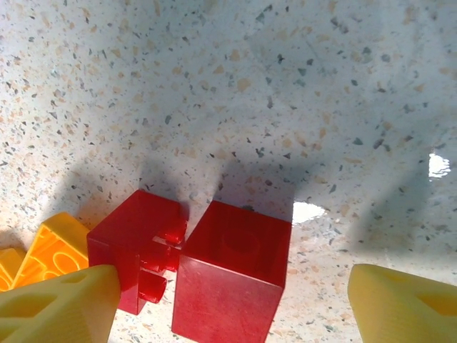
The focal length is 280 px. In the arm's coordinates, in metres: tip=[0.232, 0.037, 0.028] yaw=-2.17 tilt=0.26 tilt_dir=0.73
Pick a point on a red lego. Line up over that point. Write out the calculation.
Red lego: at (230, 281)
Where the gripper would land: (233, 278)
Offset right in the picture ≈ 0.001 m
Offset up in the picture ≈ 0.009 m
Picture right, in the arm's axes = (cos(yaw), sin(yaw)) = (cos(-2.17), sin(-2.17)) = (-0.564, -0.826)
Picture up, in the arm's axes = (-sin(yaw), cos(yaw)) = (0.826, -0.564)
Move = offset right × picture right + offset up × picture up = 0.001 × (-0.564, -0.826) + 0.009 × (0.826, -0.564) = (0.007, -0.006) m
Target = tip + move = (0.232, 0.037) + (0.007, -0.006) = (0.239, 0.031) m
Length of the move = √(0.007² + (-0.006)²) = 0.009 m
Lined up before the move (within 0.02 m)? 0.009 < 0.02, so yes
